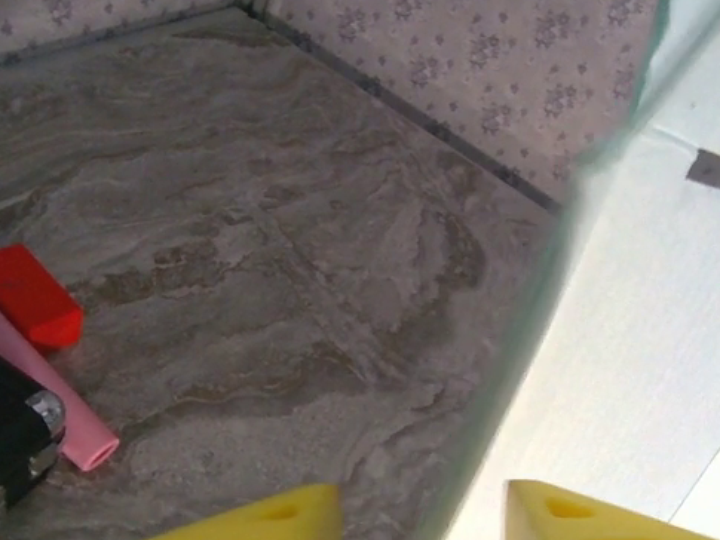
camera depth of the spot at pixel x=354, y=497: 0.356m
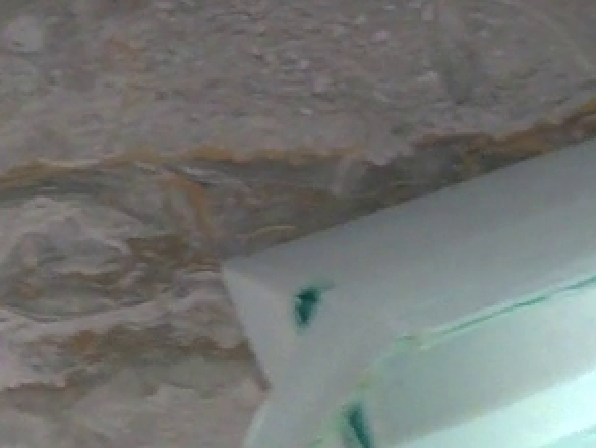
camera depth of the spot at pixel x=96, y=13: 0.217m
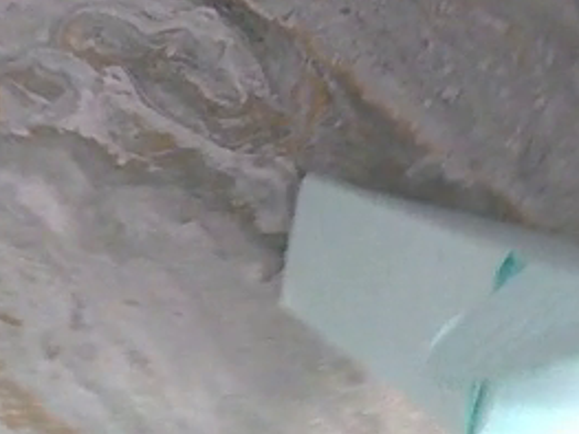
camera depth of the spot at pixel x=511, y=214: 0.297m
